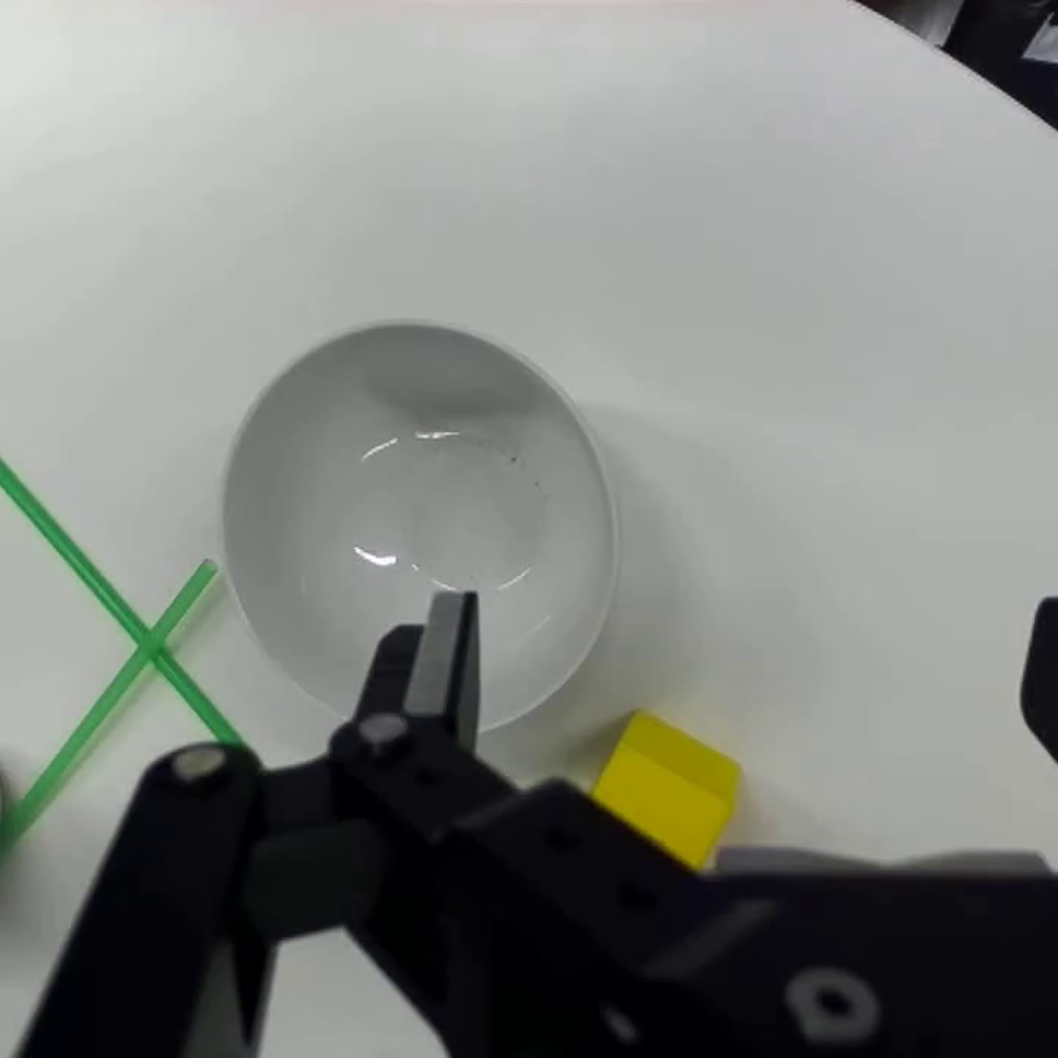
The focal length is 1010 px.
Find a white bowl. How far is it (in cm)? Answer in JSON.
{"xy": [418, 487], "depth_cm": 43.7}
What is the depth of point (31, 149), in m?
0.471
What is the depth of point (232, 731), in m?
0.478
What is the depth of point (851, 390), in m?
0.404
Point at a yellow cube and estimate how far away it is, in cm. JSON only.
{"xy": [664, 788], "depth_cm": 38.6}
